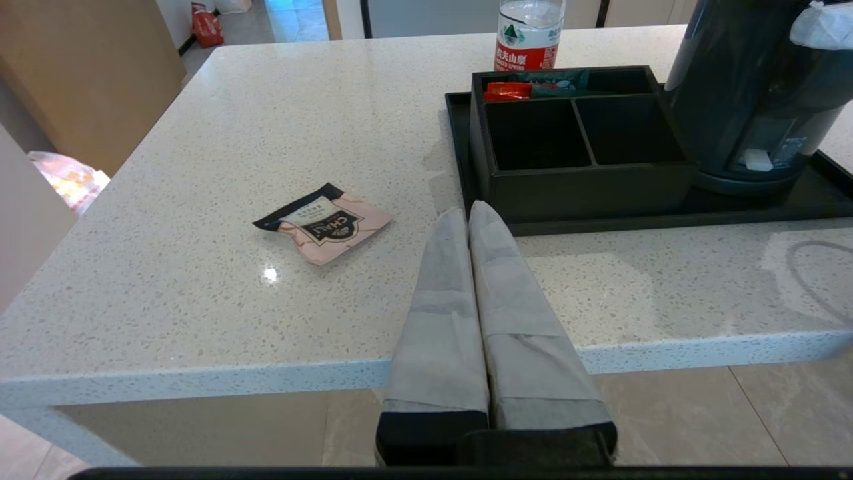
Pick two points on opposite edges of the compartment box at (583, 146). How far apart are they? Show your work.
Physical size ~ 10.7 cm
Opposite edges: (581, 97), (586, 217)
Apparent size = sqrt((586 - 581)**2 + (217 - 97)**2) = 120 px
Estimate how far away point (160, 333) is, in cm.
31.9
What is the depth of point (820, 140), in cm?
36.3
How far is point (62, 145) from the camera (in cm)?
166.4
